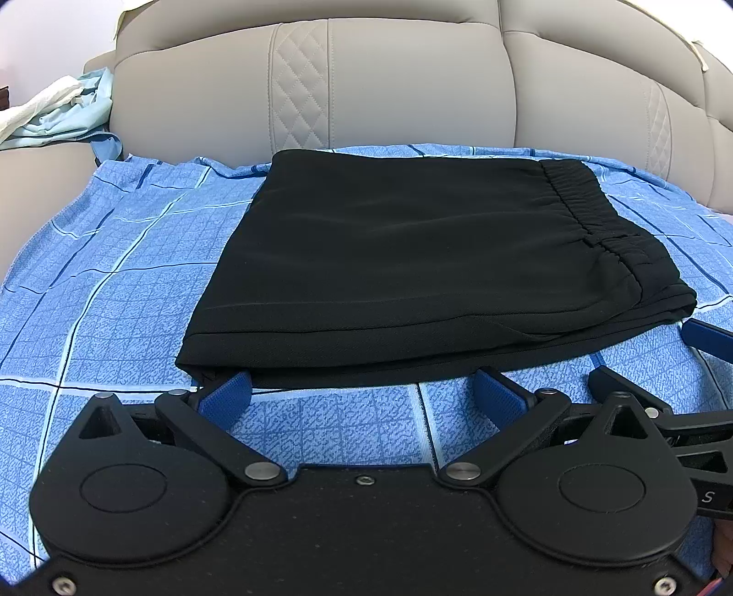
Q1. Need depth of pixel (116, 180) from the camera. Answer in centimetres.
A1. about 36.0 centimetres

Q2. Range to the padded beige headboard at pixel (403, 87) (centimetres)?
A2. about 40.6 centimetres

Q3. Which one's nearer, pixel (511, 136) or the blue checked sheet at pixel (106, 293)?
A3. the blue checked sheet at pixel (106, 293)

Q4. Estimate depth: pixel (516, 408). Answer in centimetres.
A4. about 9.5 centimetres

Q5. How far back from the lens is pixel (535, 281) (centimetres)?
A5. about 16.2 centimetres

Q6. How far away does pixel (318, 433) sit from the point where this was shot (centimetres)?
A6. about 12.2 centimetres

